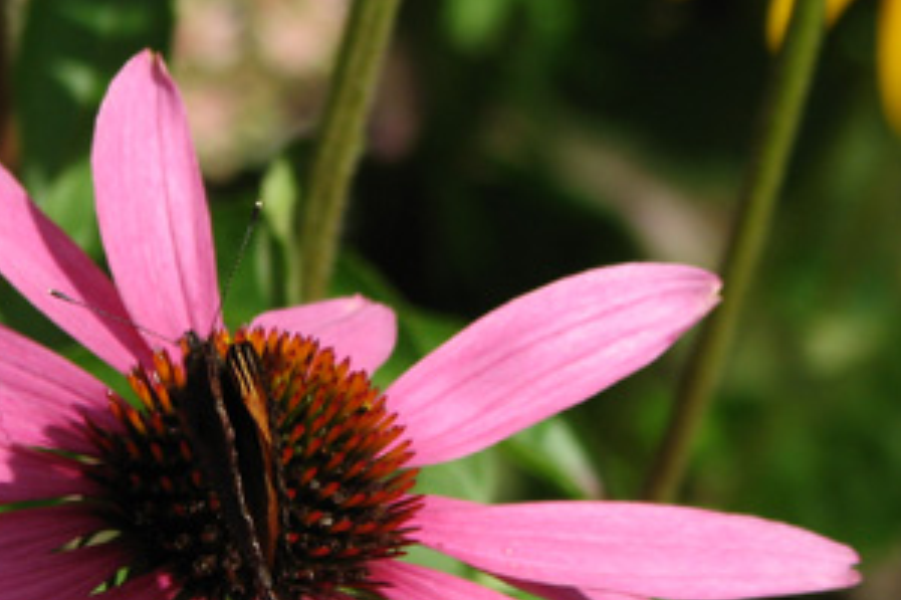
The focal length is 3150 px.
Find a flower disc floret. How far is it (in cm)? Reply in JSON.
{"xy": [308, 468], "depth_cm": 30.4}
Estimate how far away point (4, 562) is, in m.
0.284
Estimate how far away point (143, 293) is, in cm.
29.9
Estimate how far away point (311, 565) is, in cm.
29.9
